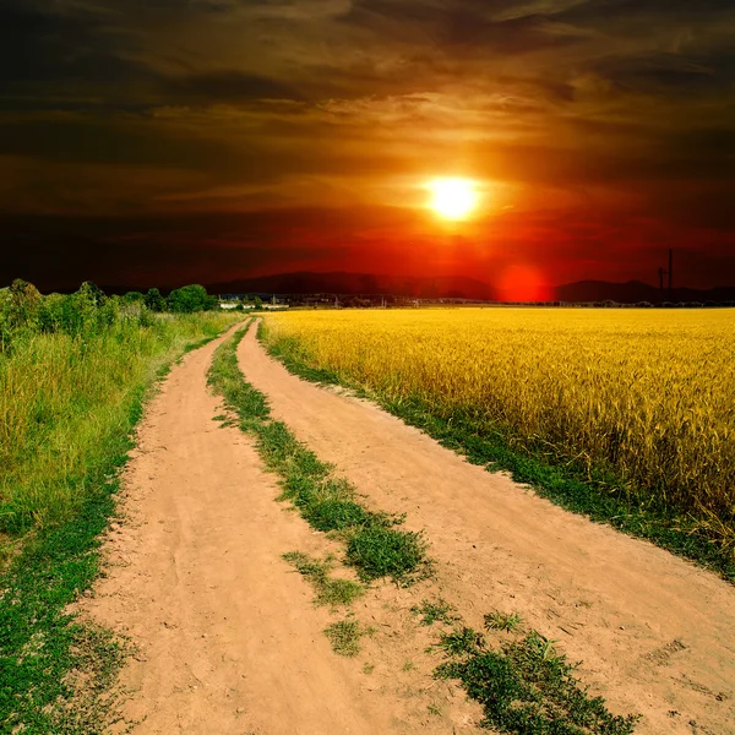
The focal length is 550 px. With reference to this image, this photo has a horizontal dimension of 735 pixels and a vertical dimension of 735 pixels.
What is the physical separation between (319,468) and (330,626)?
4.33m

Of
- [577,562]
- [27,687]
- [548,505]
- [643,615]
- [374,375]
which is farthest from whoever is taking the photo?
[374,375]

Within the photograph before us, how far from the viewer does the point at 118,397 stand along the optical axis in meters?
13.6

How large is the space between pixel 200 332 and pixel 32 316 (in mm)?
28893

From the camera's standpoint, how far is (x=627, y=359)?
14789 mm

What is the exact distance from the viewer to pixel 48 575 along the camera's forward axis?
215 inches

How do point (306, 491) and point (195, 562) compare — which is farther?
point (306, 491)

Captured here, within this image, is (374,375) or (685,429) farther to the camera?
(374,375)

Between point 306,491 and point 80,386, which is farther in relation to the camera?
point 80,386

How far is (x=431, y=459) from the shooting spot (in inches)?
374

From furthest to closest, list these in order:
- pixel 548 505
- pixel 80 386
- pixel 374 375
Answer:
pixel 374 375 > pixel 80 386 > pixel 548 505

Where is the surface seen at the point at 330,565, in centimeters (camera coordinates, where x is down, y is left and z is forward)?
(206, 39, 571)

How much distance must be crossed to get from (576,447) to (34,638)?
295 inches

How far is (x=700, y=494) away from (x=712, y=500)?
0.46 ft

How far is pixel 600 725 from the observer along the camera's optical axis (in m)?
3.57

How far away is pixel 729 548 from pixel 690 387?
5076 mm

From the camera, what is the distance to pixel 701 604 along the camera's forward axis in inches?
198

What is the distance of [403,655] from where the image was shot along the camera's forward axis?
14.0 ft

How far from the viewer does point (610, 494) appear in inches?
299

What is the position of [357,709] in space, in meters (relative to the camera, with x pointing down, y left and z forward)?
(2.31, 0.07, 3.71)

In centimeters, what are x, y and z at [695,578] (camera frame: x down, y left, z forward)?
(211, -327, 548)

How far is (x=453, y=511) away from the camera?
285 inches

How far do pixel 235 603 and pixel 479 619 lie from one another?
2.19m
